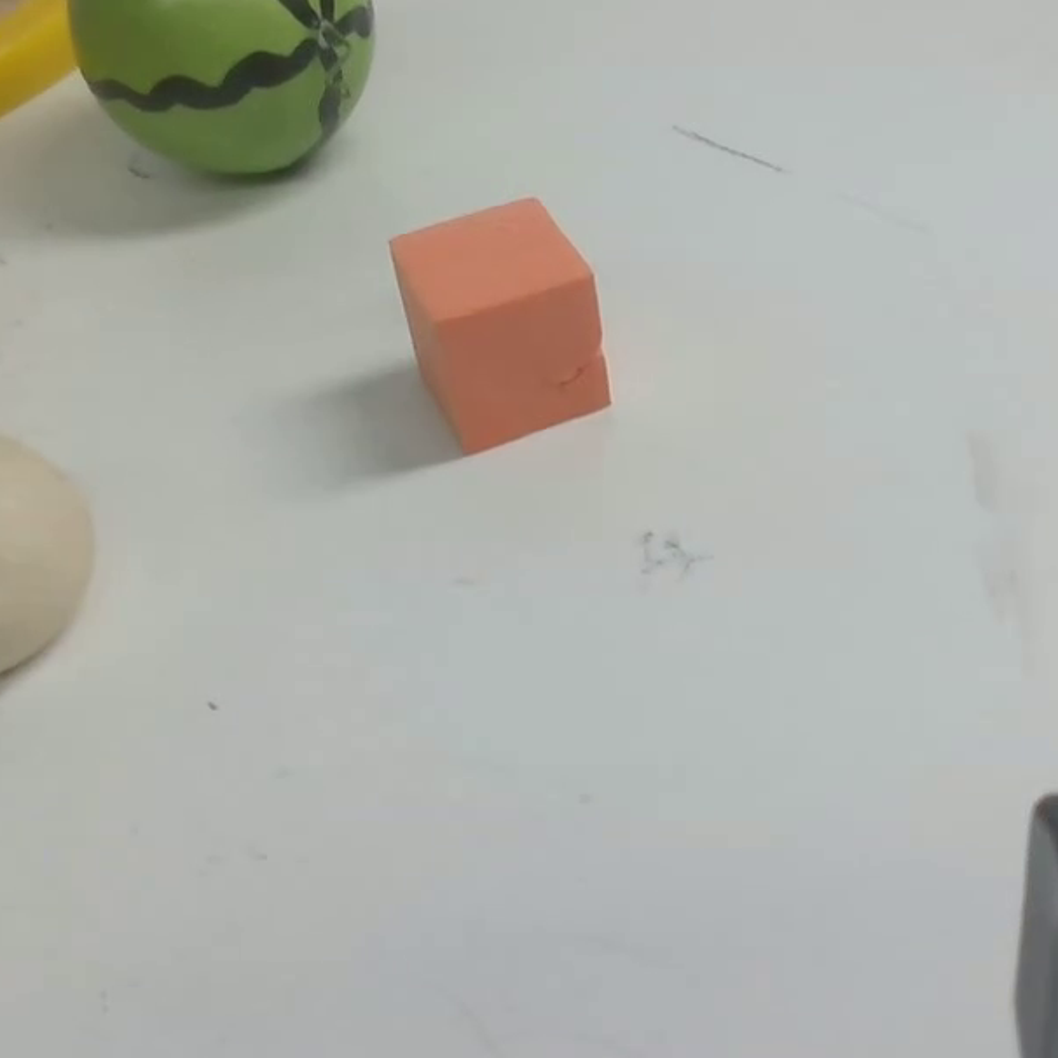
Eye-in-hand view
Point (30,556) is 2.6 cm above the table.
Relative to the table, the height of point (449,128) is 0.0 cm.
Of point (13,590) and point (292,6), point (13,590) is lower.
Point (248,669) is 0.0 cm above the table.
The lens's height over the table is 22.3 cm.
